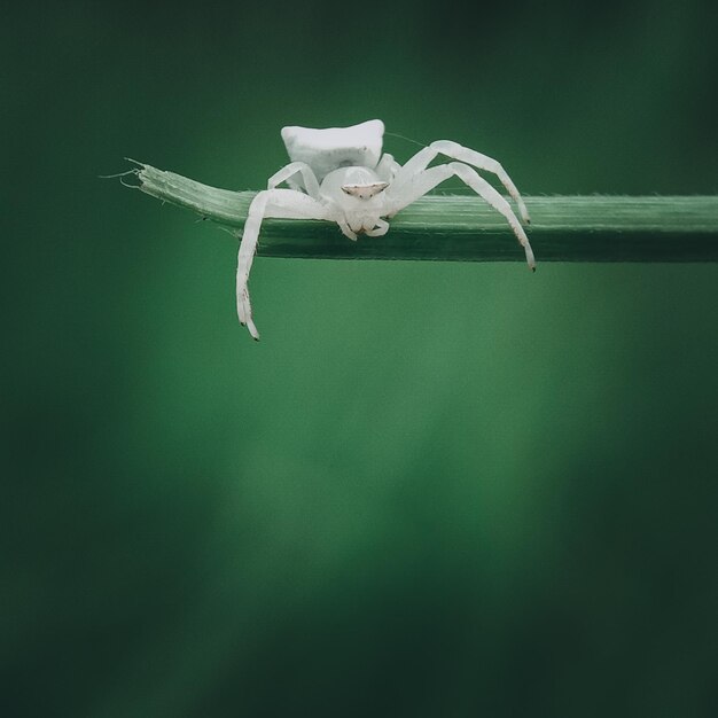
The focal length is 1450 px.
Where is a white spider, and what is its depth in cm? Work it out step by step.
Position in the image: (360, 188)
Edge pixels: (250, 207), (500, 165)
Apparent span = sqrt((500 - 250)^2 + (207 - 165)^2) = 254 px
Actual span: about 1.5 cm
Depth = focal length * actual span / apparent span = 1450 * 1.5 / 254 = 8.6 cm
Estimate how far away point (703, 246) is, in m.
0.066
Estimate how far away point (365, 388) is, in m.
0.109
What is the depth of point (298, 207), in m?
0.082
